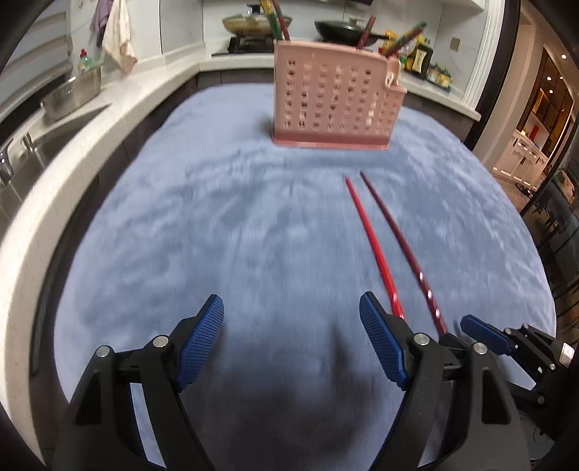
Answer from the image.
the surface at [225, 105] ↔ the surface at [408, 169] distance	35.9 centimeters
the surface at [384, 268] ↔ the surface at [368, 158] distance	16.9 centimeters
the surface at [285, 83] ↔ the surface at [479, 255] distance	31.6 centimeters
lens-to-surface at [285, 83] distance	22.3 centimeters
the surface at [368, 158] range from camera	28.1 centimeters
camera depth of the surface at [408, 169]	27.5 centimeters
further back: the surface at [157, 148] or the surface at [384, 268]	The surface at [157, 148]
